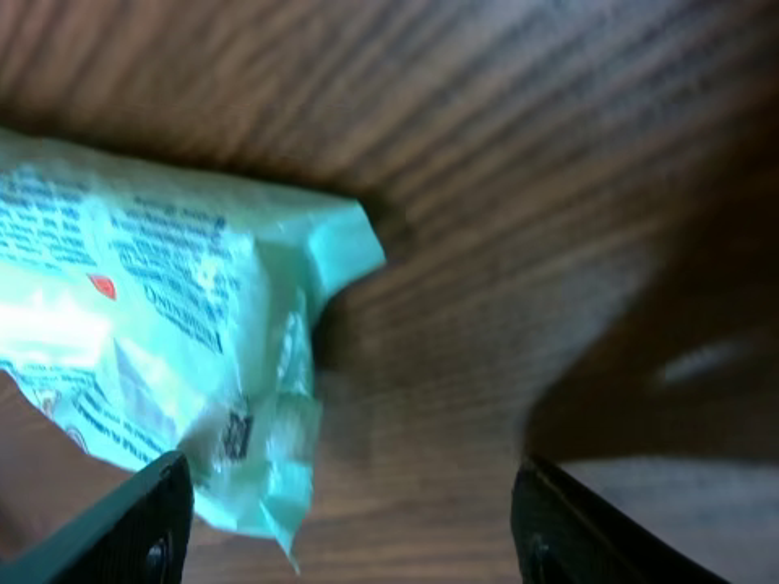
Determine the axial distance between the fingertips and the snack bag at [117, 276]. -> 0.9 cm
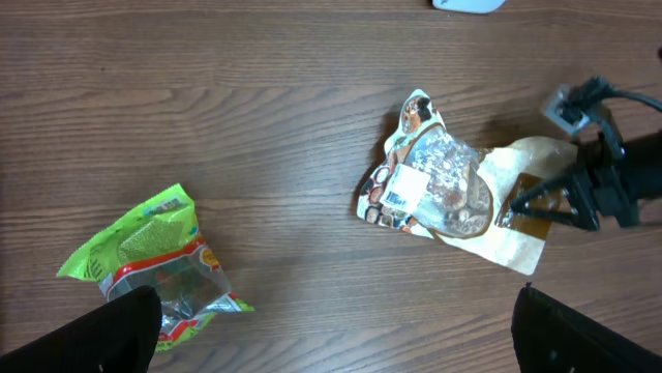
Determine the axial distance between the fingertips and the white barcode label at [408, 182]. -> 25.8 cm
